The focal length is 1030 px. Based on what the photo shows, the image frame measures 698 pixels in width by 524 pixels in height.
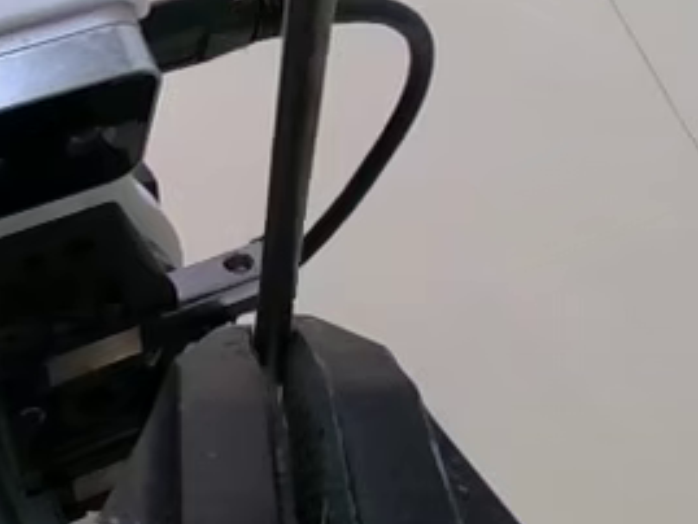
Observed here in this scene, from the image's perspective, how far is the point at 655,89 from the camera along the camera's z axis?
0.521 m

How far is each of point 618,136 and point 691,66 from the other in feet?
0.252

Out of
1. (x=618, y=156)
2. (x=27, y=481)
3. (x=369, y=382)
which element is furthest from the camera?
(x=618, y=156)

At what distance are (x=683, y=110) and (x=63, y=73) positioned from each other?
410 millimetres

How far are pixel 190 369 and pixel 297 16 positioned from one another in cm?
2.9

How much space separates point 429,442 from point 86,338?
0.409 feet

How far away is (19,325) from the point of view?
18.4 cm

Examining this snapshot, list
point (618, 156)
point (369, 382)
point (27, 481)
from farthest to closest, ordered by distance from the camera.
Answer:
point (618, 156) → point (27, 481) → point (369, 382)

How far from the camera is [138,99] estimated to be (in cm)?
16.6

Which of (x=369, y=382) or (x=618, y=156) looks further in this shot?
(x=618, y=156)

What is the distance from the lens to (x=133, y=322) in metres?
0.191

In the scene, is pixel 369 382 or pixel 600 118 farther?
pixel 600 118

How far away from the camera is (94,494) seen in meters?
0.202

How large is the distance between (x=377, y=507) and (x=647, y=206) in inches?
16.06

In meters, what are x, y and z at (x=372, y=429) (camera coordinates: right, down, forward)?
(0.002, 0.012, 0.075)

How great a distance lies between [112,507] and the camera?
0.070 meters

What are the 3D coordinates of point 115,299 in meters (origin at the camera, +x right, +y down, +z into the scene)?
(-0.045, 0.007, 0.194)

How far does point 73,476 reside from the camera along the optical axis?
0.195m

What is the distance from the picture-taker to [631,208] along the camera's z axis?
455 millimetres

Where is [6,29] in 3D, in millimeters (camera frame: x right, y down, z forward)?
(-53, -36, 152)

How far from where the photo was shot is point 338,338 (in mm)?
87
